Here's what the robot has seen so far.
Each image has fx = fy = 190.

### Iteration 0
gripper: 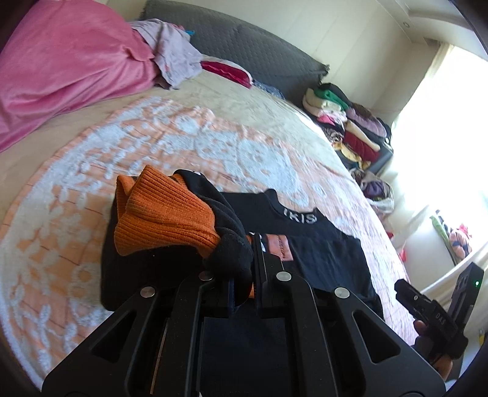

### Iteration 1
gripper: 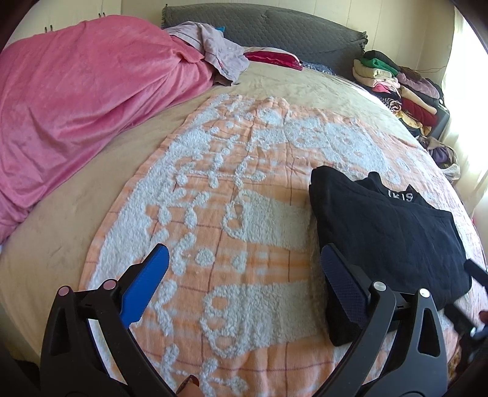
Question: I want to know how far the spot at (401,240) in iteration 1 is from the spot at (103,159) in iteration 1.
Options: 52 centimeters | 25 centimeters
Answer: 52 centimeters

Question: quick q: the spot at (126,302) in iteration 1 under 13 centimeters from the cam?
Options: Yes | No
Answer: Yes

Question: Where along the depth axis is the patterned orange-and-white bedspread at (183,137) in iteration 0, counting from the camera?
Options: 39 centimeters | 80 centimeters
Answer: 39 centimeters

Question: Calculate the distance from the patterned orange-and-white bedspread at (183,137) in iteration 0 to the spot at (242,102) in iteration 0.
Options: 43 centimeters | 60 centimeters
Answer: 60 centimeters

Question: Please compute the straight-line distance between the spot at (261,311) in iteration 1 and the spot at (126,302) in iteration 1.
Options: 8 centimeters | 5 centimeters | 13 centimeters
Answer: 13 centimeters

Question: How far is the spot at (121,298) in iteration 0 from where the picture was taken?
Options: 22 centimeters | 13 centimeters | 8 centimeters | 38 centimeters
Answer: 13 centimeters

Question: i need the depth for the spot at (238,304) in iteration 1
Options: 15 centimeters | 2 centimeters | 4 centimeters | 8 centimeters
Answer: 15 centimeters

